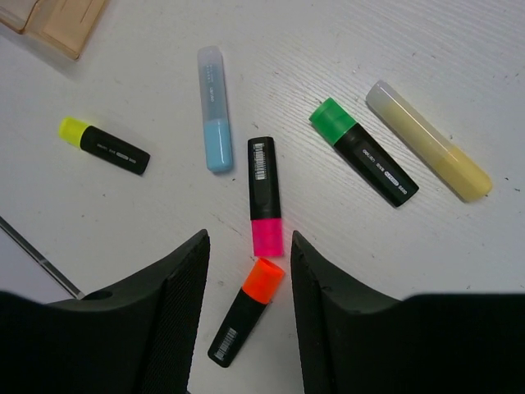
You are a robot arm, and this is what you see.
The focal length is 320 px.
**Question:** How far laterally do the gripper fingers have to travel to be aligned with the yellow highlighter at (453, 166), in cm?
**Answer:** Maybe 15 centimeters to the right.

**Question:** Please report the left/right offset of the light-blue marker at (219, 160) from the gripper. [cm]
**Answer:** About 3 centimeters to the left, I think.

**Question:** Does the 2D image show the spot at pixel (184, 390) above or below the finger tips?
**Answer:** In the 2D image, the spot at pixel (184, 390) is below the finger tips.

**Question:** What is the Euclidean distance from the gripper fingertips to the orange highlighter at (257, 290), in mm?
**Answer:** 142 millimeters from the fingertips.

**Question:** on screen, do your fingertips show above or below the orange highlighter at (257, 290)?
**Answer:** In the shot, the fingertips are above the orange highlighter at (257, 290).

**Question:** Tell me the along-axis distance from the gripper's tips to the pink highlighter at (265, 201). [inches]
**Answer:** Something like 4 inches.

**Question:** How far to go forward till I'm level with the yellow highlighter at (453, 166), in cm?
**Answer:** About 9 centimeters.

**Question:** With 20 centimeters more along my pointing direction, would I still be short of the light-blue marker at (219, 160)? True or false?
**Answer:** false

